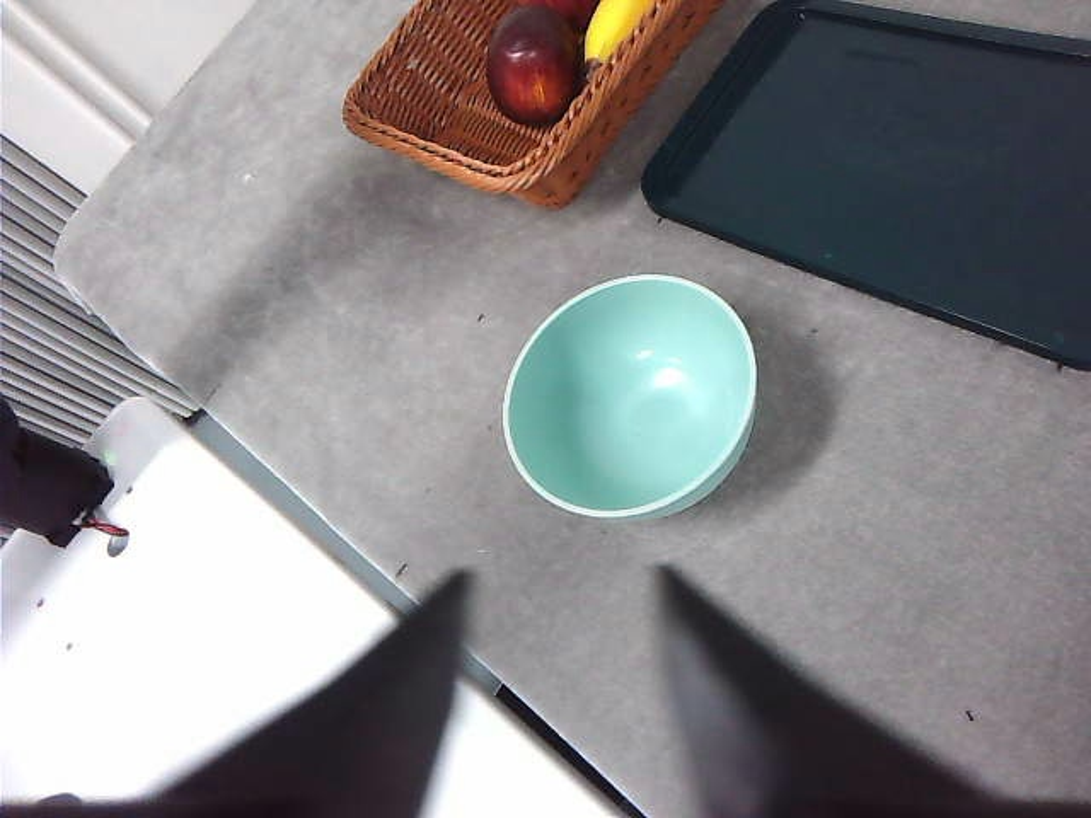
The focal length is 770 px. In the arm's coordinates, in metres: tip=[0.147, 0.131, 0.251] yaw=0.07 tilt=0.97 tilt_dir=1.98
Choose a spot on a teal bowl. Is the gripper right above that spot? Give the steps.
Teal bowl: pixel (631, 392)
Where the gripper would land: (808, 747)
Error right in the picture ≈ -0.060 m
Error up in the picture ≈ 0.167 m
Picture right, in the arm's axes = (cos(yaw), sin(yaw)) = (cos(0.07), sin(0.07)) = (0.998, 0.070)
Picture up, in the arm's axes = (-sin(yaw), cos(yaw)) = (-0.070, 0.998)
Move = error right · picture right + error up · picture up = -0.060 · (0.998, 0.070) + 0.167 · (-0.070, 0.998) = (-0.072, 0.162) m
Target = tip + move = (0.147, 0.131) + (-0.072, 0.162) = (0.075, 0.293) m
Distance to move = √((-0.072)² + 0.162²) = 0.177 m
Lined up (within 0.02 m)? 0.177 ≥ 0.02, so no
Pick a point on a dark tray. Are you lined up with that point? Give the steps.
Dark tray: pixel (899, 154)
Where the gripper would land: (808, 747)
Error right in the picture ≈ 0.088 m
Error up in the picture ≈ 0.277 m
Picture right, in the arm's axes = (cos(yaw), sin(yaw)) = (cos(0.07), sin(0.07)) = (0.998, 0.070)
Picture up, in the arm's axes = (-sin(yaw), cos(yaw)) = (-0.070, 0.998)
Move = error right · picture right + error up · picture up = 0.088 · (0.998, 0.070) + 0.277 · (-0.070, 0.998) = (0.068, 0.283) m
Target = tip + move = (0.147, 0.131) + (0.068, 0.283) = (0.215, 0.414) m
Distance to move = √(0.068² + 0.283²) = 0.291 m
Lined up (within 0.02 m)? 0.291 ≥ 0.02, so no
